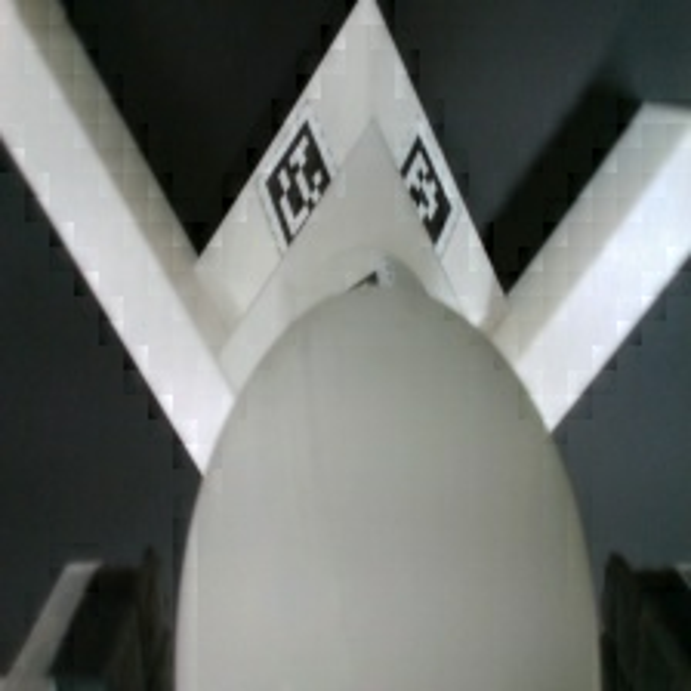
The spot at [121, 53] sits 18 cm from the camera.
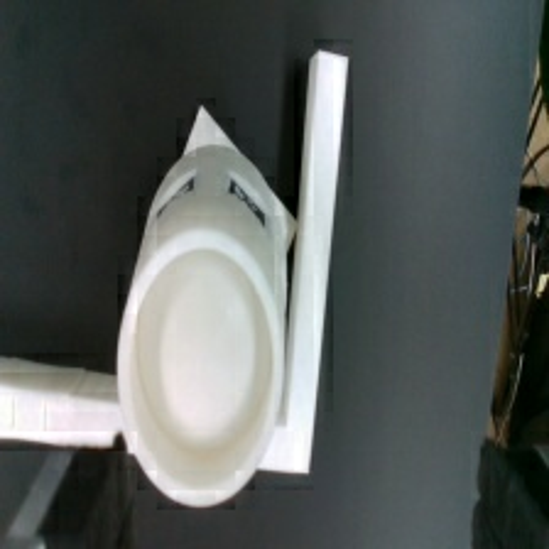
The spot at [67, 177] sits 28 cm from the camera.
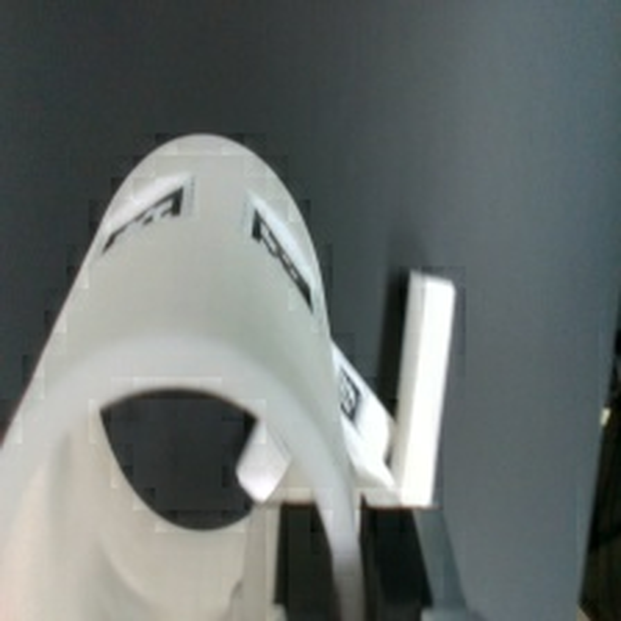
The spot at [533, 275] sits 35 cm from the camera.
